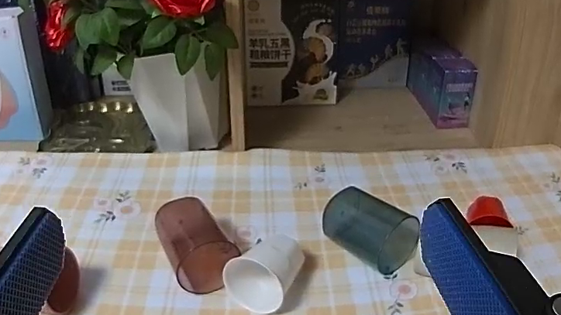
How much jaw opening does the white cup @ (263, 273) require?
A) 0.021 m B) 0.035 m C) 0.099 m D) 0.059 m
Answer: D) 0.059 m
Tell me the distance from the camera to the small red cup @ (488, 211).
A) 0.311 m B) 0.478 m
Answer: B) 0.478 m
